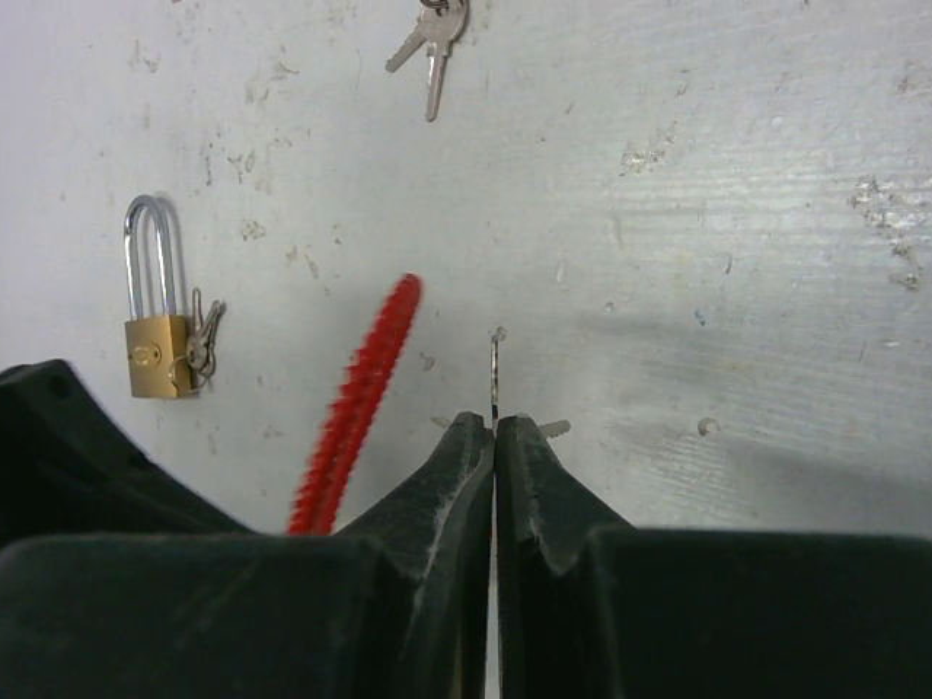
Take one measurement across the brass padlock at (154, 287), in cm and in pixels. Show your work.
True size ≈ 11.5 cm
Edges: (149, 195), (161, 398)
Size in pixels = √((161 − 149)² + (398 − 195)²) = 203 px
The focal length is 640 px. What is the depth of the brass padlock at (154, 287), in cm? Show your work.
Depth = focal length × true size / size in pixels = 640 × 11.5 / 203 = 36.3 cm
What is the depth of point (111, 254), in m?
0.405
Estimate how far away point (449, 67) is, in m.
0.228
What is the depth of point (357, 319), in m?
0.268
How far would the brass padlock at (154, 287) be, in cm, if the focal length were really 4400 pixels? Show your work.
Depth = focal length × true size / size in pixels = 4400 × 11.5 / 203 = 249.3 cm
